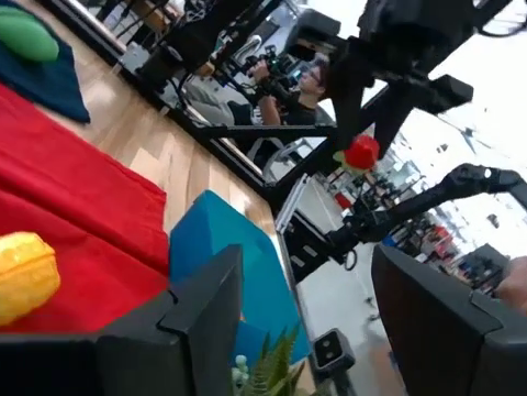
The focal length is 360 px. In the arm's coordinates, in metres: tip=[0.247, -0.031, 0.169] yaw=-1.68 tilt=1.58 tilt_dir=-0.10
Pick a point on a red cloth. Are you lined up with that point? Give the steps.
Red cloth: pixel (27, 187)
Where the gripper would land if lowered straight down: below the image
Offset right in the image ≈ -0.125 m
Offset up in the image ≈ 0.179 m
Image right, in the arm's axes = (cos(yaw), sin(yaw)) = (cos(-1.68), sin(-1.68)) = (-0.109, -0.994)
Image up, in the arm's axes = (-sin(yaw), cos(yaw)) = (0.994, -0.109)
Move = offset right × image right + offset up × image up = -0.125 × (-0.109, -0.994) + 0.179 × (0.994, -0.109) = (0.192, 0.105) m
Goal = tip + move = (0.247, -0.031) + (0.192, 0.105) = (0.439, 0.074) m
Length of the move = √(0.192² + 0.105²) = 0.219 m
Lined up (within 0.02 m)? 0.219 ≥ 0.02, so no
